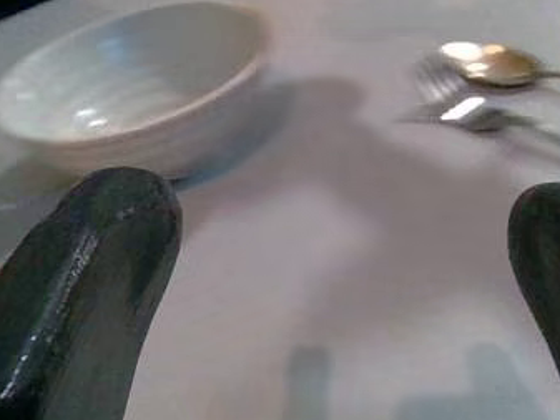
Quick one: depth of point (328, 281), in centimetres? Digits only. 29.3
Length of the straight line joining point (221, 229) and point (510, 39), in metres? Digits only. 0.229
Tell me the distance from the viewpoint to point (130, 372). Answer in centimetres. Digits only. 8.9
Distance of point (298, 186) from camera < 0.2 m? no
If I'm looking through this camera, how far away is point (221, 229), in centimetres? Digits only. 33.3
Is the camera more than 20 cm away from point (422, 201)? yes
